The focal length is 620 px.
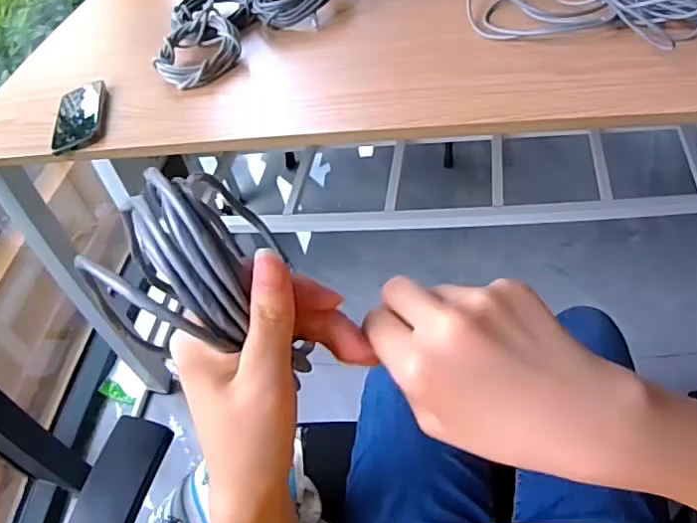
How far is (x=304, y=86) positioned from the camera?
2.306 feet

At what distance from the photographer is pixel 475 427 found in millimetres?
227

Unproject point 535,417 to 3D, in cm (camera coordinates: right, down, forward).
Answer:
(6.9, 6.1, 22.0)

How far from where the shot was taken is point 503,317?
0.759 feet

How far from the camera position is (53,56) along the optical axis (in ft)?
3.024

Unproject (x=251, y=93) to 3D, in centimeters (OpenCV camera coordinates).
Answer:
(-12.0, -20.1, 71.9)

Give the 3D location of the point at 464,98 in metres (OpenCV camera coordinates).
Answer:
(0.121, -0.169, 0.618)

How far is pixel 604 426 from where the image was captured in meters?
0.216

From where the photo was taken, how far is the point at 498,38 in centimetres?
68.0

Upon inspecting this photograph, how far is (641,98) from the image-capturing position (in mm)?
561

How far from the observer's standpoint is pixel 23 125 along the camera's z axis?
77.3 centimetres

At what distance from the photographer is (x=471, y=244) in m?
1.466
